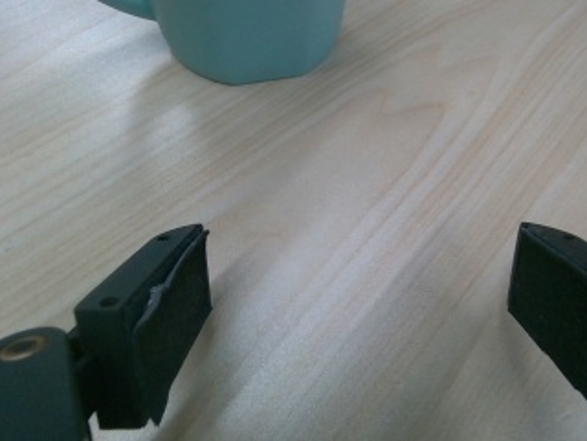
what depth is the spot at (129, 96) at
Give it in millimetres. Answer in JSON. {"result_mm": 150}
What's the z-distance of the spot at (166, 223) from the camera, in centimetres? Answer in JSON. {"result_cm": 12.4}
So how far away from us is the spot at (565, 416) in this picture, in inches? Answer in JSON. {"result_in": 3.8}
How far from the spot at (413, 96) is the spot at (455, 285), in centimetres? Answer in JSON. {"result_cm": 7.7}
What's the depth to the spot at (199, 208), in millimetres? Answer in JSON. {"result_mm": 127}
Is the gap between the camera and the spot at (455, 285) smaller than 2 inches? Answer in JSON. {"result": false}
